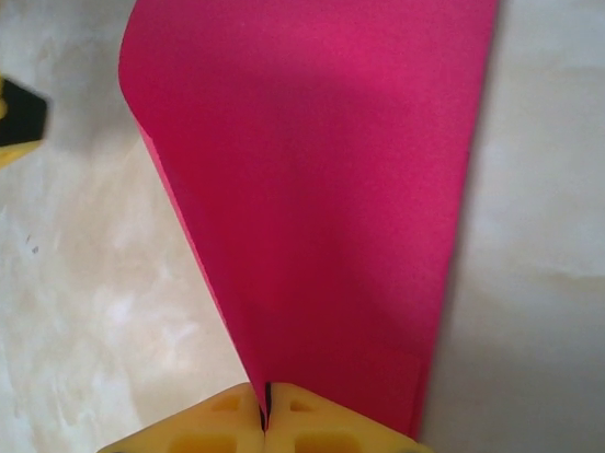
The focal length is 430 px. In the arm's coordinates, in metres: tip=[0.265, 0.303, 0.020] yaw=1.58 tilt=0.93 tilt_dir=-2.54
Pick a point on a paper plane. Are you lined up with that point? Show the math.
Paper plane: at (330, 196)
Spot straight below the gripper: (293, 403)
Offset right in the image: about 0.014 m
Offset up in the image: about 0.048 m
Image right, in the arm's axes = (cos(yaw), sin(yaw)) = (cos(1.58), sin(1.58)) = (-0.009, 1.000)
Image up, in the arm's axes = (-sin(yaw), cos(yaw)) = (-1.000, -0.009)
Move = offset right * image right + offset up * image up = 0.014 * (-0.009, 1.000) + 0.048 * (-1.000, -0.009) = (-0.048, 0.014) m
Goal = tip + move = (0.265, 0.303) + (-0.048, 0.014) = (0.217, 0.317) m
Distance to move = sqrt((-0.048)^2 + 0.014^2) = 0.050 m
Lined up (within 0.02 m)? 0.050 >= 0.02, so no
